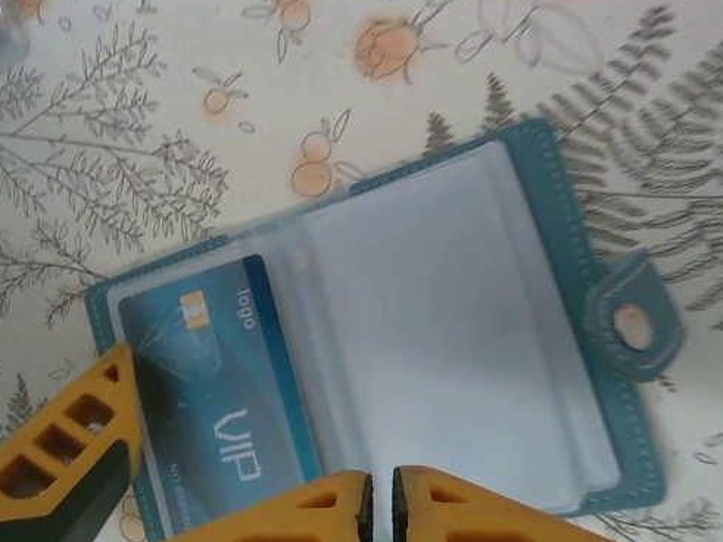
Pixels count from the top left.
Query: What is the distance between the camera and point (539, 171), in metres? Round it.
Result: The depth is 0.15 m.
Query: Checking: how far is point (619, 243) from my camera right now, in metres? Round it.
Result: It's roughly 0.15 m from the lens.
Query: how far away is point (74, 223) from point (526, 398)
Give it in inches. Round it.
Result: About 6 in, straight-line.
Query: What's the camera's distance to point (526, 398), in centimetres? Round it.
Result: 15 cm or so.
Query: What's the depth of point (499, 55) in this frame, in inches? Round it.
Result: It's about 6 in away.
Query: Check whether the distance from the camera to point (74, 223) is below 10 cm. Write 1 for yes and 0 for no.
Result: 0
